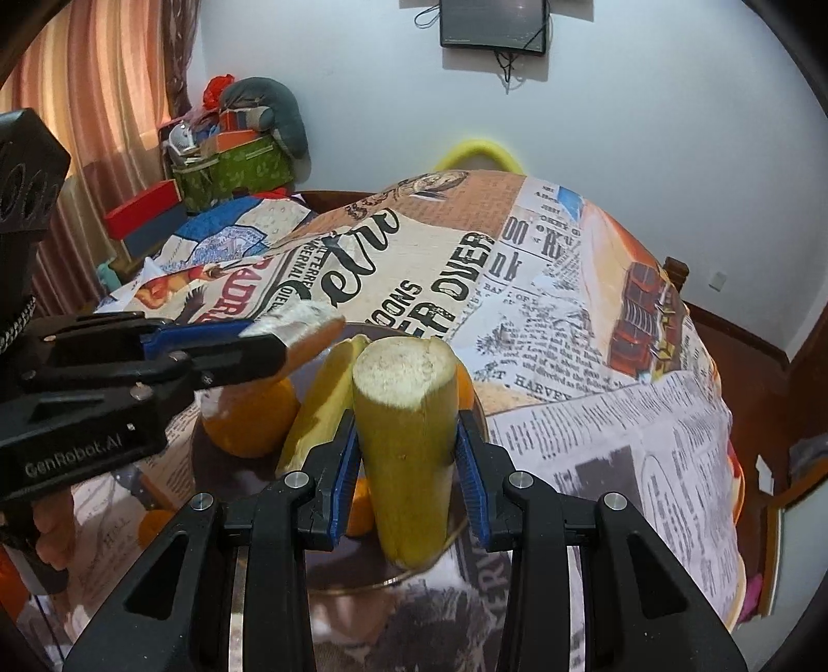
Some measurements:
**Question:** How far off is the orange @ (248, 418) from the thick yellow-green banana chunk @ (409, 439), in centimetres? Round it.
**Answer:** About 12 centimetres

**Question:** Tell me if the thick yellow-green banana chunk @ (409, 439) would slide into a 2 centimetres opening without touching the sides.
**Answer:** No

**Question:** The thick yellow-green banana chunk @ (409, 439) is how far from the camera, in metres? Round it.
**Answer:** About 0.09 metres

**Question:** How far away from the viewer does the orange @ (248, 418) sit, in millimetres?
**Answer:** About 163 millimetres

